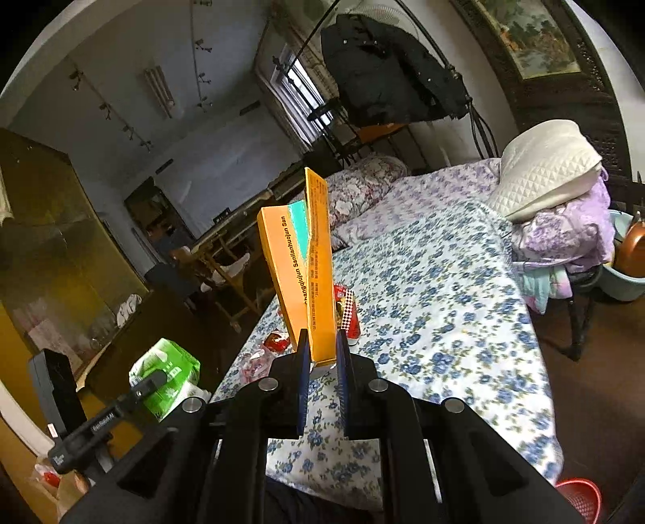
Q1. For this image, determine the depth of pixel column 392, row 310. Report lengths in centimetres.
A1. About 33.0 centimetres

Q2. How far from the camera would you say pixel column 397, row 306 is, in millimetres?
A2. About 330 millimetres

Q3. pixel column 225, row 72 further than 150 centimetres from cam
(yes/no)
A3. Yes

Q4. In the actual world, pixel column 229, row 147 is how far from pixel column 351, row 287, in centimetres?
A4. About 349.2 centimetres

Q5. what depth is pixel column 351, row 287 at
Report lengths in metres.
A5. About 0.437 metres

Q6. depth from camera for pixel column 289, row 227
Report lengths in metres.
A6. About 0.152 metres

